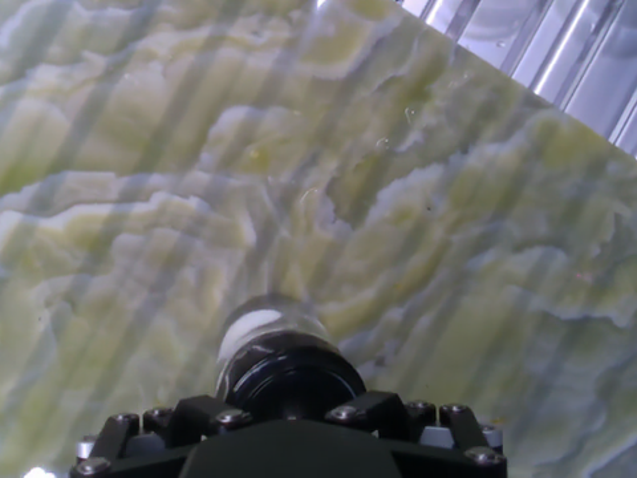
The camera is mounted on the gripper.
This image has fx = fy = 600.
Q: am i right that the surface at <252, 85> is further from camera than the lid seen at <284, 376>
Answer yes or no.
A: yes
Q: Work out which of the surface at <325, 376> and the surface at <414, 318> is closer to the camera.
A: surface at <325, 376>
Q: Camera distance of the surface at <433, 213>? Report lengths in centimeters. Just the number.
A: 36.8
Q: What distance separates the surface at <478, 106> from the camera? Report lengths in centimeters. Just the number.
A: 36.7
